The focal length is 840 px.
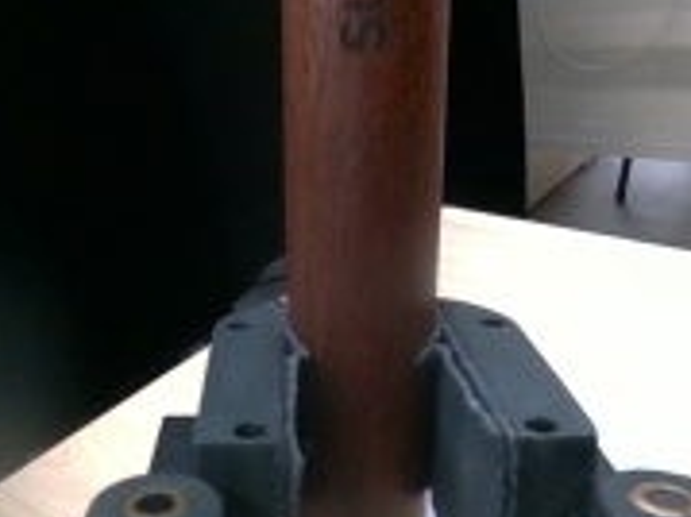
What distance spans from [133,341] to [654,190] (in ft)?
4.672

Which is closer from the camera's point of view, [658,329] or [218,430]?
[218,430]

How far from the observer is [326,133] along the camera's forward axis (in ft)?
0.282

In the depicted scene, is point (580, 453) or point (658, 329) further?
point (658, 329)

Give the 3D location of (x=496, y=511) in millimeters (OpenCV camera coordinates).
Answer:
(13, 23, 75)

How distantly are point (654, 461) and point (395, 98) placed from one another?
1.118 ft

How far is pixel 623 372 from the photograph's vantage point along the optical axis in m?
0.442

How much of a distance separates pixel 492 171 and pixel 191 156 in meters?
0.664

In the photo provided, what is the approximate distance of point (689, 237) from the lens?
1.789m

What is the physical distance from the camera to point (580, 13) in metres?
1.736

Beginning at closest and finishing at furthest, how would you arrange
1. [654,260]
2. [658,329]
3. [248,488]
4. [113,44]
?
1. [248,488]
2. [658,329]
3. [654,260]
4. [113,44]

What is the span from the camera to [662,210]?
6.287 feet

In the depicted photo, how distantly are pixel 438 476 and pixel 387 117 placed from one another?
40 mm

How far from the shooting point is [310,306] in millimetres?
92

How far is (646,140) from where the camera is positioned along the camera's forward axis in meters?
1.723

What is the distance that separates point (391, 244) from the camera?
0.089 m

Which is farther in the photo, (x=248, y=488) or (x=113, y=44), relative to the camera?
(x=113, y=44)

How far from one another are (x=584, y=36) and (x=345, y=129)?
1.787 m

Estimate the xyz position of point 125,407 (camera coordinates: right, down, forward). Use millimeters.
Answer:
(-142, 96, 529)

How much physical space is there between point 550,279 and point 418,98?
472 mm

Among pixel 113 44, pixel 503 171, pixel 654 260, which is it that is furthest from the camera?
pixel 503 171

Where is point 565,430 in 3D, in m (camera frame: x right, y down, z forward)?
(0.019, 0.015, 0.074)

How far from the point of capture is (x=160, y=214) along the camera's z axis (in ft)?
3.195
